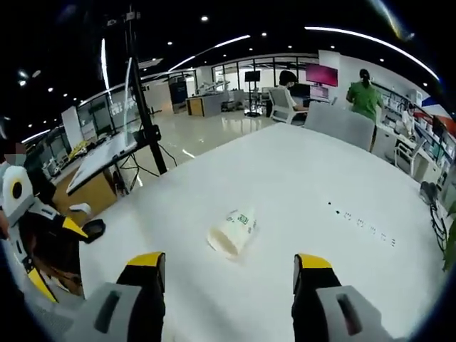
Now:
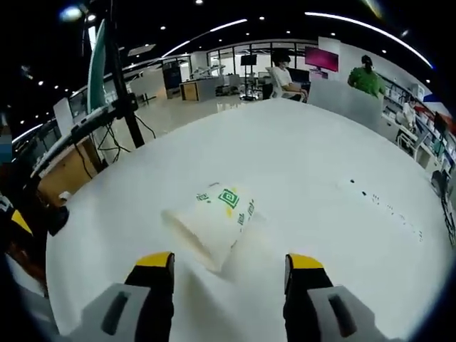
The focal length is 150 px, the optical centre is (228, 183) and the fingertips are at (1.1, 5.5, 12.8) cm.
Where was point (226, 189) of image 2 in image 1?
[241, 214]
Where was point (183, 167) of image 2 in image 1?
[206, 194]
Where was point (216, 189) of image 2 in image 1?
[236, 214]
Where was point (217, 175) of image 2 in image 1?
[232, 200]
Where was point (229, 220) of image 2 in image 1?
[243, 231]
